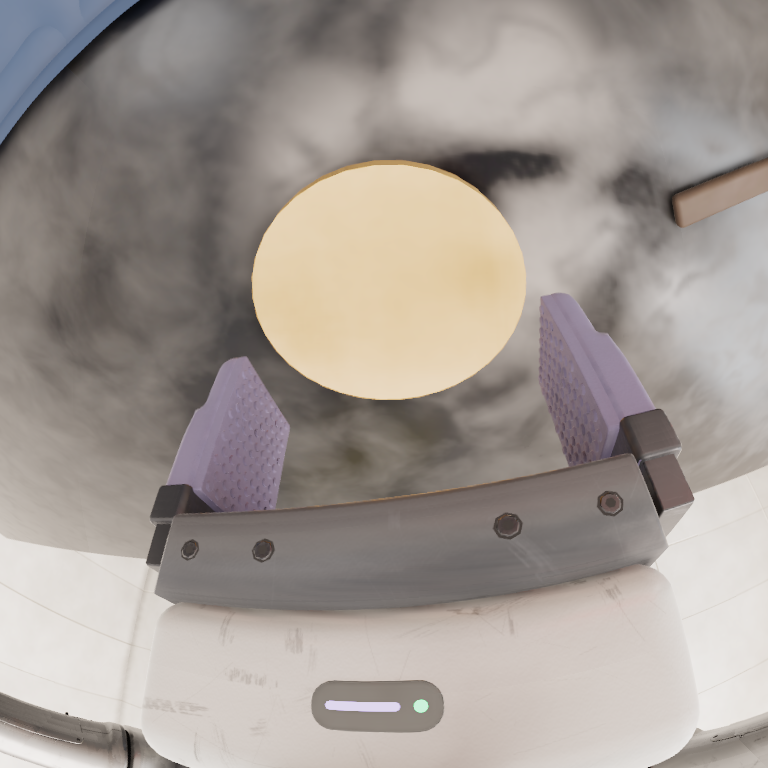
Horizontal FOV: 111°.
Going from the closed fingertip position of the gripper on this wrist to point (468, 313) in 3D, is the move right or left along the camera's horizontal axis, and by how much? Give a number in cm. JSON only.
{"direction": "right", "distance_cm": 2.9}

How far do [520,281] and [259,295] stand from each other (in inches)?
4.07

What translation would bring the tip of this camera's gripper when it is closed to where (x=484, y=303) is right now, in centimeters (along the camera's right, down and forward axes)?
(3.5, -2.7, 2.2)

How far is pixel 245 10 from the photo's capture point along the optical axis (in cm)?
8.0

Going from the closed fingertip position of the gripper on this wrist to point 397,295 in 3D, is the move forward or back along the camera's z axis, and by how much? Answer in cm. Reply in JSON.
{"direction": "forward", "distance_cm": 2.0}

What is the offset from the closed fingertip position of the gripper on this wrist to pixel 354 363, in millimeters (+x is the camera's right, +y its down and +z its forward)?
(-18, -4, 44)

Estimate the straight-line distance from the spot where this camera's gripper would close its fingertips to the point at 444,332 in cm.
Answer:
4.2

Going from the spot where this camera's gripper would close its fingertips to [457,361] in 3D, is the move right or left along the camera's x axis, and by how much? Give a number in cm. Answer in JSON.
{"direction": "right", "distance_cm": 2.8}

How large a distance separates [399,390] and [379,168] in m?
0.103

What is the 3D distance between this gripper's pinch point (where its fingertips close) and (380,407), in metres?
0.079

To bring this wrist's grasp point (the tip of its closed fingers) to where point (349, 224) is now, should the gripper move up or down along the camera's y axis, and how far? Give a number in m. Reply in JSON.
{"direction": "up", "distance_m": 0.051}

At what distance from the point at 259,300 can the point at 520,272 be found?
10.4 centimetres

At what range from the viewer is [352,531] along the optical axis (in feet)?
0.213

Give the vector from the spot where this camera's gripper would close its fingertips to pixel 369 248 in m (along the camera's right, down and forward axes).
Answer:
(-0.010, -0.044, 0.006)

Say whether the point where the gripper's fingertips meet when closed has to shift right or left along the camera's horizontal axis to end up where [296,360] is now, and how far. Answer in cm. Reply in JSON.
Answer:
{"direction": "left", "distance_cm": 4.4}

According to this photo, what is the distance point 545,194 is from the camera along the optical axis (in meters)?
0.127

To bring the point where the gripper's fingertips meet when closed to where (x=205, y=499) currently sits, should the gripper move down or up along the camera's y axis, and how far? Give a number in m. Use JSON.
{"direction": "down", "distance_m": 0.035}

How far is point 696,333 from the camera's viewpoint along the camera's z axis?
170mm

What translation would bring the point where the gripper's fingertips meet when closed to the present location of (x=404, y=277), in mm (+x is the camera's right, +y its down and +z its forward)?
(3, -35, 14)

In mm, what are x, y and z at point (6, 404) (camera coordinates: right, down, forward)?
(-295, 16, 209)
